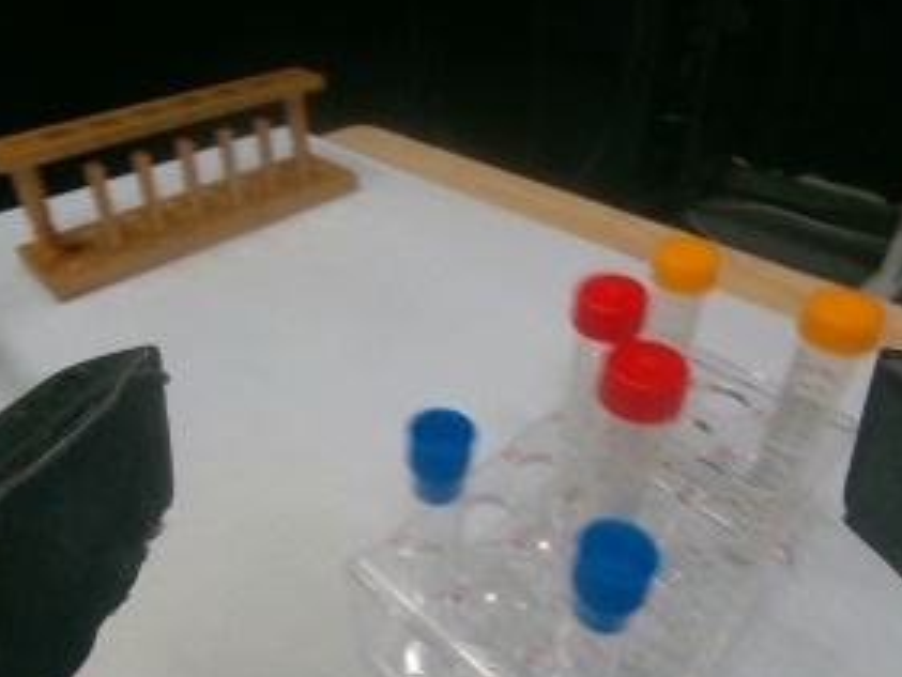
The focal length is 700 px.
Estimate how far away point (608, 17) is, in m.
1.443
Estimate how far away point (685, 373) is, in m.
0.163
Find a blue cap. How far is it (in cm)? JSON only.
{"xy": [617, 563], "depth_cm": 13.3}
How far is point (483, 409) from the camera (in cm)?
34.5
